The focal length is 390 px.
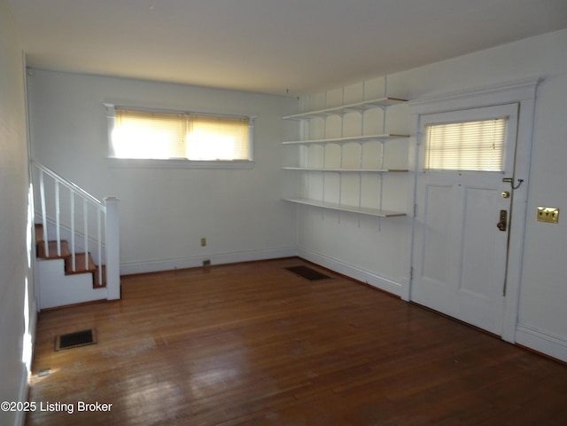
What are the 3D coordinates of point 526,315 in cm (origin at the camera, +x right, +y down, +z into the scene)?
(203, 85, 324)

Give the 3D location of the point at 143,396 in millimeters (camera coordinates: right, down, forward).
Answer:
(-903, 1177, 2492)

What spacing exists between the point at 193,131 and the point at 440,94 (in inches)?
127

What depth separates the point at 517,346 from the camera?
10.7 ft

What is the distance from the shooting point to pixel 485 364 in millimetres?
2980

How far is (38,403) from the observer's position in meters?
2.39

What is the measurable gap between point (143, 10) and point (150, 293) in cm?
300

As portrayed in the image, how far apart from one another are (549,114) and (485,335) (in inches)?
76.6

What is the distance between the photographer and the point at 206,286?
4785 millimetres

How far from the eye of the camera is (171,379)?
2691mm

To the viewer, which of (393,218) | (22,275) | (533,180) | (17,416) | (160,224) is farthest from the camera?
(160,224)

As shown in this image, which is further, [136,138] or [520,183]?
[136,138]

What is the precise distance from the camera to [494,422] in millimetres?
2299

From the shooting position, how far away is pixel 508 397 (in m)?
2.56

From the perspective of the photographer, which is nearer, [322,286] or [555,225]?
[555,225]

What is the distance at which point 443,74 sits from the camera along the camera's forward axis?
3.86 m

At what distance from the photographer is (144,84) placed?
504cm

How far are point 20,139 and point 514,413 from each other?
3.91m

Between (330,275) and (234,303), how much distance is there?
1.66 meters

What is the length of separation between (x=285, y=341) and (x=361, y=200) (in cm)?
234

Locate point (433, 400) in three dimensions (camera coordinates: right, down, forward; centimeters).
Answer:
(97, 121, 250)

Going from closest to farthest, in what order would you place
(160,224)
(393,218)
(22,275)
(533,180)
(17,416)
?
1. (17,416)
2. (22,275)
3. (533,180)
4. (393,218)
5. (160,224)

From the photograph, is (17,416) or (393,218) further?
(393,218)
